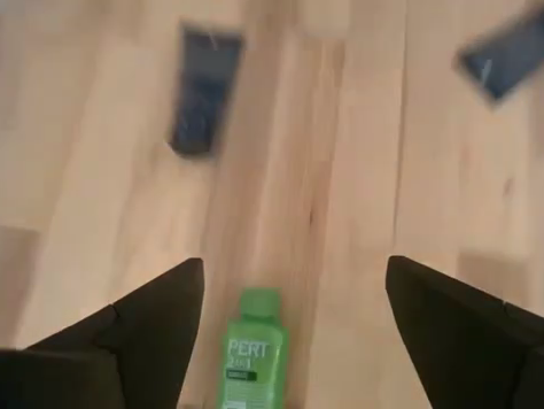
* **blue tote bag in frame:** No
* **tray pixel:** Not in this picture
